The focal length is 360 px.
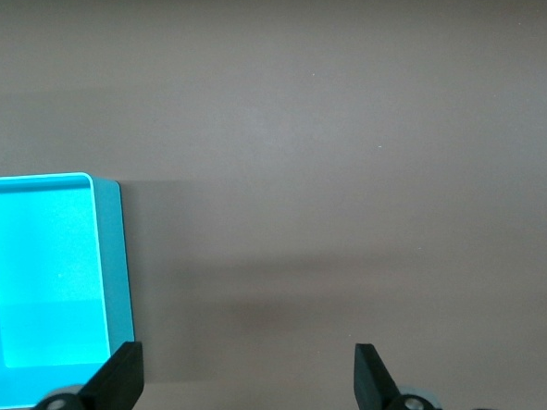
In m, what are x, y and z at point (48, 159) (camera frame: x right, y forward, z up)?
(-0.357, 0.567, 0.072)

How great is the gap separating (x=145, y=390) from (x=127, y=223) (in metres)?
0.283

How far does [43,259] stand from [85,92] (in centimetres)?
27.6

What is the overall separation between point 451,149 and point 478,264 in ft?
0.618

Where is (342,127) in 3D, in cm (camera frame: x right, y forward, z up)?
(10.7, 55.5, 11.9)

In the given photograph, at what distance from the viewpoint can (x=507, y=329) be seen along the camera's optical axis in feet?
1.880

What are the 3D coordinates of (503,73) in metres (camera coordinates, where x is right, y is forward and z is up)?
(0.350, 0.545, 0.200)

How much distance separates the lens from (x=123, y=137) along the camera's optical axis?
0.562 metres

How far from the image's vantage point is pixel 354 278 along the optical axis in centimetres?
57.1

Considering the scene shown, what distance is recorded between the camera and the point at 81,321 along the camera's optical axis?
1.906 ft

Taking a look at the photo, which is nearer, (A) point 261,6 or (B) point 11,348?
(A) point 261,6

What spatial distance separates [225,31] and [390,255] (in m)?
0.430

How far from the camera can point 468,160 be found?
55.5 centimetres

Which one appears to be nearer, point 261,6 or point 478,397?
point 261,6

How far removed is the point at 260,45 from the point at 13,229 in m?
0.489

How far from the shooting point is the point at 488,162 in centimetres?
55.5

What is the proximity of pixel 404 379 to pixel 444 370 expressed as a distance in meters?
0.068

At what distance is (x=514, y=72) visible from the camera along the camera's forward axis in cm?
54.5

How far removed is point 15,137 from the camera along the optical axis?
0.565 meters

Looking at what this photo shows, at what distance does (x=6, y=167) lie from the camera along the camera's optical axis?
569 mm
